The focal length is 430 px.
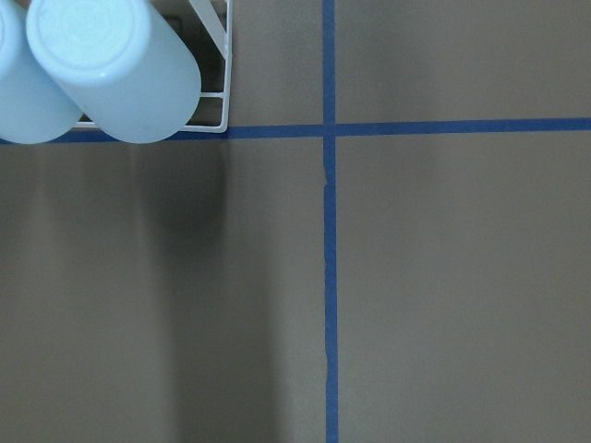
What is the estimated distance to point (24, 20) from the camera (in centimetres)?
21.0

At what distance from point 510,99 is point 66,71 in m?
0.311

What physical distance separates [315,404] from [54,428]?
0.219 meters

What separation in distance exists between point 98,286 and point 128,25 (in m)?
0.232

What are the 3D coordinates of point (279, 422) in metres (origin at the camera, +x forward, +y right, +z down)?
(0.346, -0.014, 0.164)

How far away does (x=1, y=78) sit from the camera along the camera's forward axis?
0.208m

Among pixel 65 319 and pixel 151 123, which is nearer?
pixel 151 123

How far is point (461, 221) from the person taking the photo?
33.9 cm

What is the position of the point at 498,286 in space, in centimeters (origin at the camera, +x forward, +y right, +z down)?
(33.7, 15.9, 5.3)

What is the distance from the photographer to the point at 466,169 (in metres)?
0.339

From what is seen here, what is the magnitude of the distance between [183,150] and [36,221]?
13.8 centimetres

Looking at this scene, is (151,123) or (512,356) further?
(512,356)

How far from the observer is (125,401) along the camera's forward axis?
35.2 centimetres

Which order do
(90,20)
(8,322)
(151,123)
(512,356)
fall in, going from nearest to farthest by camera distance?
(90,20) → (151,123) → (512,356) → (8,322)

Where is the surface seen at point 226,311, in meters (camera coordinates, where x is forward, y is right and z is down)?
(0.349, -0.057, 0.075)

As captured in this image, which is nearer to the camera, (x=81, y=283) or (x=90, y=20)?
(x=90, y=20)

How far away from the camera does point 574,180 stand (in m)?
0.335

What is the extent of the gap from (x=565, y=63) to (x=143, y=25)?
0.317 meters

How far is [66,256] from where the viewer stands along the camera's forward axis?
356 millimetres

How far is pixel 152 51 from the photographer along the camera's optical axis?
0.205 meters

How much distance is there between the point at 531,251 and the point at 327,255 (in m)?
0.160

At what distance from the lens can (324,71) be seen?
34.6cm

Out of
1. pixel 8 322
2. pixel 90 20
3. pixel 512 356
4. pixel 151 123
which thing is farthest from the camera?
pixel 8 322
